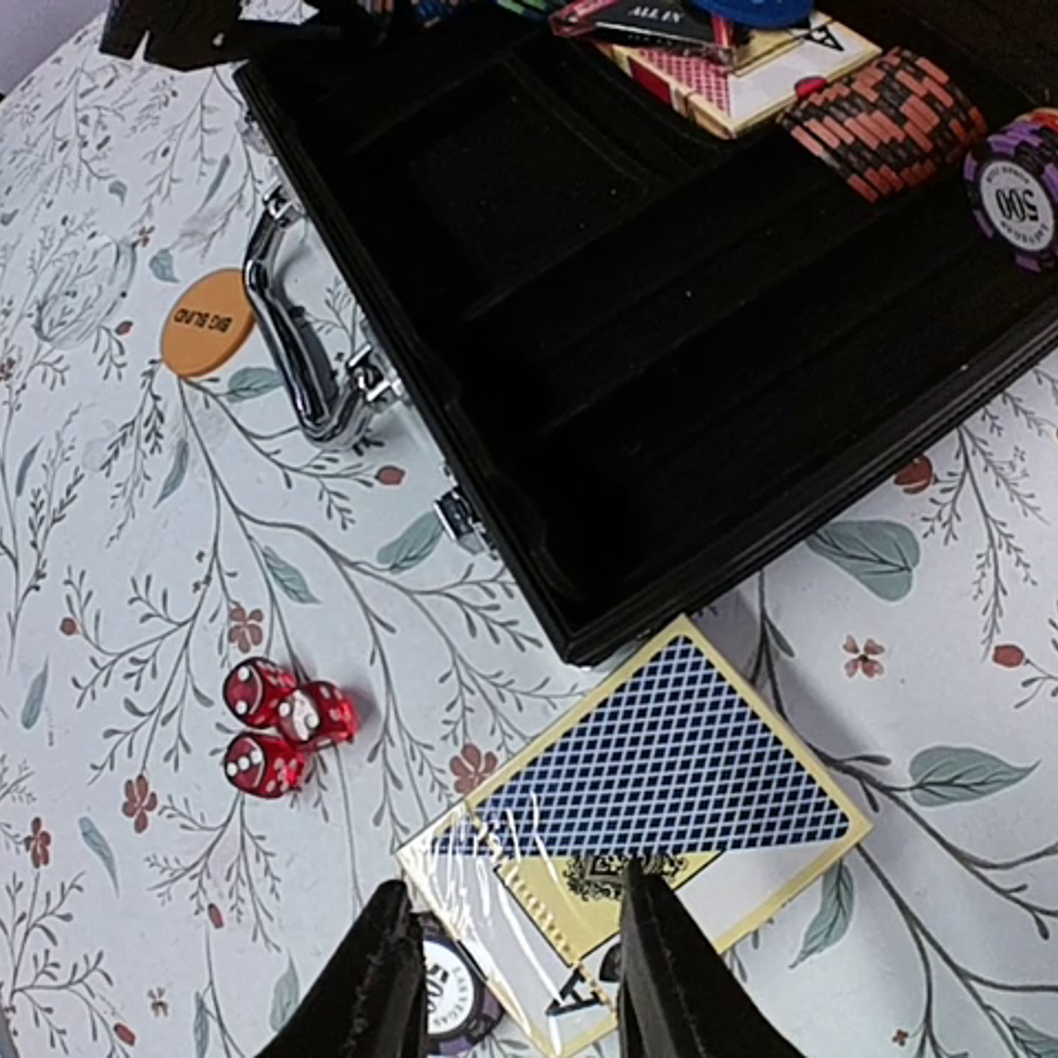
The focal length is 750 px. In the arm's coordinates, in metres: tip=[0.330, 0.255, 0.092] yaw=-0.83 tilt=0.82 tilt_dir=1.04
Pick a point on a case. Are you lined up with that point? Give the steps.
Case: pixel (662, 340)
Spot straight below the gripper: (611, 858)
Gap right in the picture ≈ 0.022 m
Gap up in the picture ≈ 0.121 m
Picture right, in the arm's axes = (cos(yaw), sin(yaw)) = (cos(-0.83), sin(-0.83)) = (0.675, -0.738)
Picture up, in the arm's axes = (-sin(yaw), cos(yaw)) = (0.738, 0.675)
Move = gap right × picture right + gap up × picture up = 0.022 × (0.675, -0.738) + 0.121 × (0.738, 0.675) = (0.104, 0.065) m
Target = tip + move = (0.330, 0.255) + (0.104, 0.065) = (0.434, 0.320) m
Length of the move = √(0.104² + 0.065²) = 0.123 m
Lined up (within 0.02 m)? 0.123 ≥ 0.02, so no
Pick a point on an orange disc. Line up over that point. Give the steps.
Orange disc: pixel (210, 320)
Spot straight below the gripper: (611, 858)
Gap right in the picture ≈ -0.146 m
Gap up in the picture ≈ 0.185 m
Picture right, in the arm's axes = (cos(yaw), sin(yaw)) = (cos(-0.83), sin(-0.83)) = (0.675, -0.738)
Picture up, in the arm's axes = (-sin(yaw), cos(yaw)) = (0.738, 0.675)
Move = gap right × picture right + gap up × picture up = -0.146 × (0.675, -0.738) + 0.185 × (0.738, 0.675) = (0.038, 0.233) m
Target = tip + move = (0.330, 0.255) + (0.038, 0.233) = (0.368, 0.488) m
Length of the move = √(0.038² + 0.233²) = 0.236 m
Lined up before the move (within 0.02 m)? 0.236 ≥ 0.02, so no
